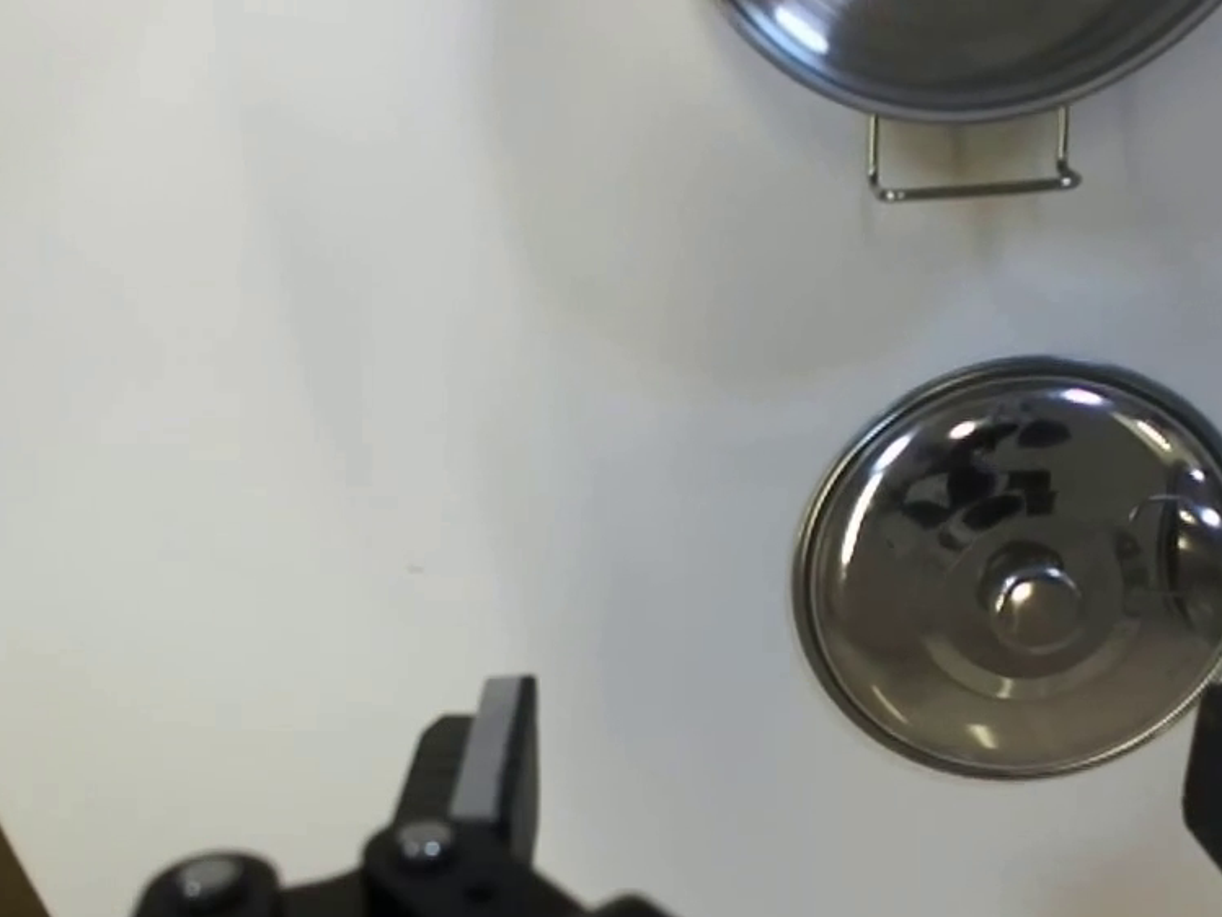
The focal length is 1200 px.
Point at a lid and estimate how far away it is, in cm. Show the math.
Position in the image: (1028, 532)
Edges: (867, 729), (1187, 408)
Size in the image = sqrt((1187 - 867)**2 + (729 - 408)**2) = 453 px
Real size ~ 9.3 cm
Distance = focal length * real size / size in the image = 1200 * 9.3 / 453 = 24.6 cm
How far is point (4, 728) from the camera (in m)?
0.300
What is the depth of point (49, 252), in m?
0.257
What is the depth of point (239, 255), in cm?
25.2
